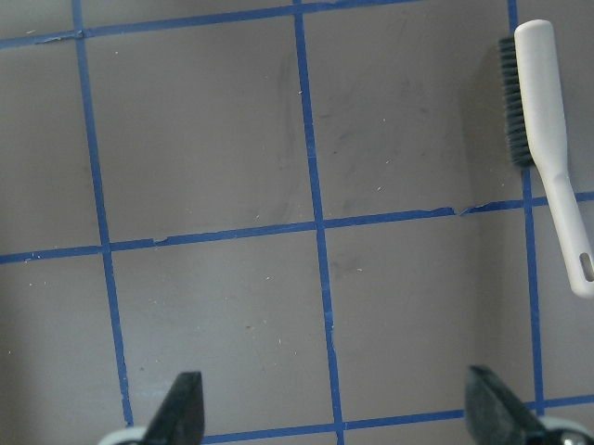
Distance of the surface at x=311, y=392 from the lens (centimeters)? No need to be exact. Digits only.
50

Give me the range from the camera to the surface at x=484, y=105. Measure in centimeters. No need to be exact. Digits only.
48

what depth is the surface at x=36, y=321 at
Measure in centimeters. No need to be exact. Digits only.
50

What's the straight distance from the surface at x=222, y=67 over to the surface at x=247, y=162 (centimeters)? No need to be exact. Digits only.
11

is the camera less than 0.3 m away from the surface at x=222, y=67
No.

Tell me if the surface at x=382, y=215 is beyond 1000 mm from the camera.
No.

